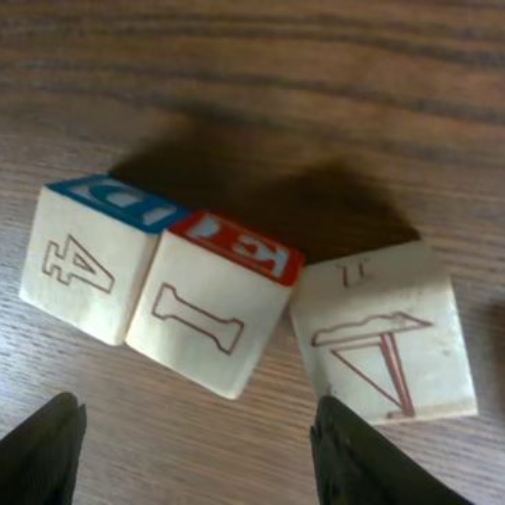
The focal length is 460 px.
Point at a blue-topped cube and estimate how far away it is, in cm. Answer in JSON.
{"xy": [94, 260], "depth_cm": 10.4}
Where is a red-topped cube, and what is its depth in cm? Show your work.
Pixel: (211, 303)
Edges: (147, 273), (274, 329)
Apparent size = √((274 - 147)² + (329 - 273)²) = 139 px
Physical size ≈ 3.0 cm
Depth = focal length · physical size / apparent size = 460 · 3.0 / 139 = 9.9 cm
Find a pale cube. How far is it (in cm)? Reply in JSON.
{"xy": [389, 337], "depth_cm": 8.9}
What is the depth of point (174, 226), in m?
0.103
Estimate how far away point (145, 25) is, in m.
0.118
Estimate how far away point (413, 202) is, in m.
0.109
